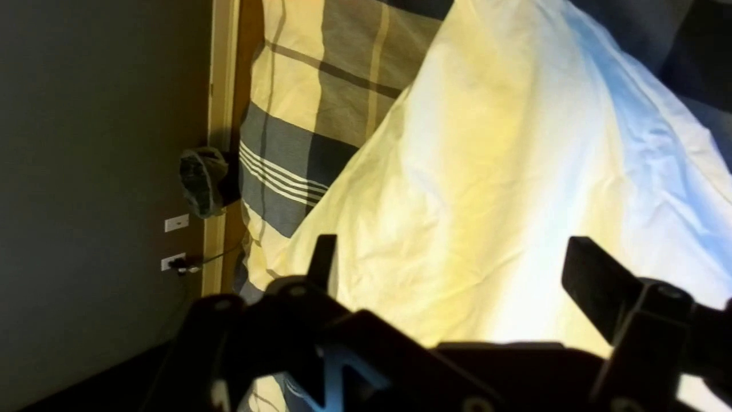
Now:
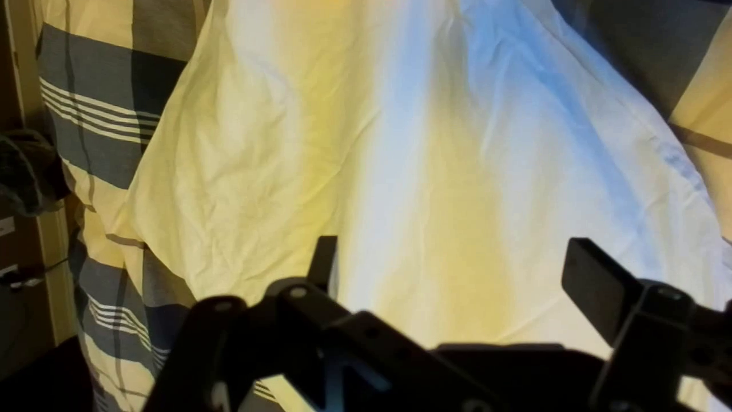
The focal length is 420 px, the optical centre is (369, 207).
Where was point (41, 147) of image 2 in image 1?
[219, 163]
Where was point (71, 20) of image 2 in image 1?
[272, 104]
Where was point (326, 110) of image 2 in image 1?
[474, 229]
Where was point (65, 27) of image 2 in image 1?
[266, 109]
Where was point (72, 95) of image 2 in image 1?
[262, 159]
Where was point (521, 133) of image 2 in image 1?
hidden
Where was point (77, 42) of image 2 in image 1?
[273, 122]
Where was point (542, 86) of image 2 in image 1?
[704, 252]
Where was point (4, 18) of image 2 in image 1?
[209, 57]
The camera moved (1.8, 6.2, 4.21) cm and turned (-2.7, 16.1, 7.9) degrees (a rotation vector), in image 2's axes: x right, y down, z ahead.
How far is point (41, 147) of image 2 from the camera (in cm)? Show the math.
Match in image 1: (219, 163)
Lens distortion: small
Corrected for the turn = (219, 163) rotated by (2.7, -16.1, -7.9) degrees = (58, 168)
Parallax in y = 168 - 147 = 21 px
Pixels from centre = 168 - 207 = -39 px
Depth = (focal length * move down - pixels from centre * move ahead) / parallax = (420 * 6.2 - (-39) * 4.21) / 21 = (2604 - (-164.19)) / 21 = 2768.19 / 21 = 131.8 cm
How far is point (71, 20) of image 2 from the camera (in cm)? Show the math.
Match in image 1: (272, 104)
Lens distortion: small
Corrected for the turn = (272, 104) rotated by (2.7, -16.1, -7.9) degrees = (116, 94)
Parallax in y = 94 - 20 = 74 px
Pixels from centre = 94 - 207 = -113 px
Depth = (focal length * move down - pixels from centre * move ahead) / parallax = (420 * 6.2 - (-113) * 4.21) / 74 = (2604 - (-475.73)) / 74 = 3079.73 / 74 = 41.6 cm
